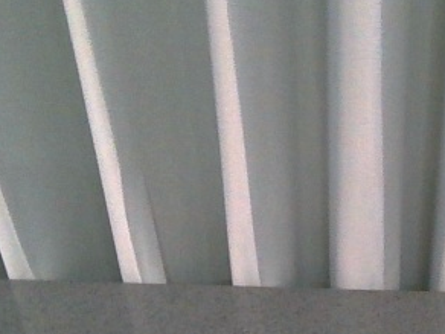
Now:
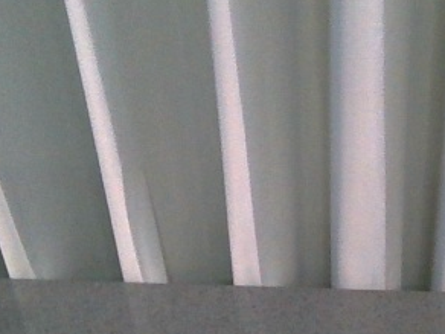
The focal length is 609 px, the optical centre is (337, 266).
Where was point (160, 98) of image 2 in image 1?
[159, 99]
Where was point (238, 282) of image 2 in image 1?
[237, 283]
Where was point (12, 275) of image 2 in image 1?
[11, 276]
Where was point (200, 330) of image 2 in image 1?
[199, 330]
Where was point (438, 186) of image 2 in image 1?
[436, 186]
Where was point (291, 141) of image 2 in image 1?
[290, 141]
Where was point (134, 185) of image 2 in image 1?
[133, 185]
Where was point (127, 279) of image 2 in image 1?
[125, 280]
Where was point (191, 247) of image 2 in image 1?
[190, 248]
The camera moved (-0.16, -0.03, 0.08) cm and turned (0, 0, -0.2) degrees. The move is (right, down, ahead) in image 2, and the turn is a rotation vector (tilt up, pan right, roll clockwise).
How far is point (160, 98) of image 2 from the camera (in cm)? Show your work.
Match in image 1: (159, 99)
Lens distortion: small
Without the rotation = (159, 99) rotated by (0, 0, 0.2) degrees = (160, 98)
Parallax in x = 160 - 160 = 0 px, too small to triangulate
Depth by eye: about 59.8 cm
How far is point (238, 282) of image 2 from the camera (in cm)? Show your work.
Match in image 1: (237, 283)
Lens distortion: small
Without the rotation = (237, 283) rotated by (0, 0, 0.2) degrees = (237, 283)
Parallax in x = 237 - 238 = -1 px, too small to triangulate
Depth by eye: about 68.8 cm
